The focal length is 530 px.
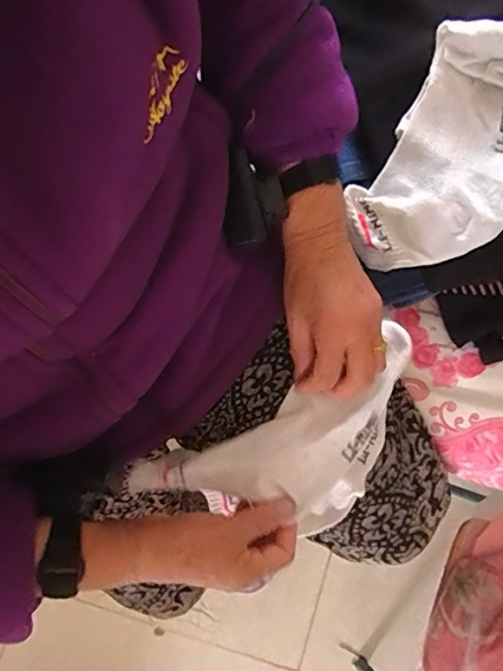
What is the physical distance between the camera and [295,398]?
0.44 meters

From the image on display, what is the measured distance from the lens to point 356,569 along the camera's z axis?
1.13 meters

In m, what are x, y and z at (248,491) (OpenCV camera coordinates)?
(-0.001, 0.125, 0.429)

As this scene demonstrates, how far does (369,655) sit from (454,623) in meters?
0.49

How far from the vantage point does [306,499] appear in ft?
1.40

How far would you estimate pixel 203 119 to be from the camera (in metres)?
0.35

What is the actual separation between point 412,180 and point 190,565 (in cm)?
35.5

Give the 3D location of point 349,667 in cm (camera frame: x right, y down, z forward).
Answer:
(20.4, 67.9, 108.9)

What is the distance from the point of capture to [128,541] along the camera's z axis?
37.3cm

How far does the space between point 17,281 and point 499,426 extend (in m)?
0.46

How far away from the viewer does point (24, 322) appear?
0.24m

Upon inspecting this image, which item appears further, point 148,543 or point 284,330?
point 284,330

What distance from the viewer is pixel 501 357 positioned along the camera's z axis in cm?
51.3

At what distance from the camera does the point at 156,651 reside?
1129 mm

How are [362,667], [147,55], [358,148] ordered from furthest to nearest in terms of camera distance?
1. [362,667]
2. [358,148]
3. [147,55]

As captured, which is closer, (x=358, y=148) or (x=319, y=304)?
(x=319, y=304)

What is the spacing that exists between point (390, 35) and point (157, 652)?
1.19 meters

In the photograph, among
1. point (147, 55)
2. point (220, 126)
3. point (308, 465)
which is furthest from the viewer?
point (308, 465)

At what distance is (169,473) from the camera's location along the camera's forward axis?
1.380ft

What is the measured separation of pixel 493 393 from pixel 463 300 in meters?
0.10

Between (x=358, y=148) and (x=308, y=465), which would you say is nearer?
(x=308, y=465)

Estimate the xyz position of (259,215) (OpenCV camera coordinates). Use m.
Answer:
(0.007, -0.088, 0.380)

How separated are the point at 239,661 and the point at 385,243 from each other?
1.02 meters
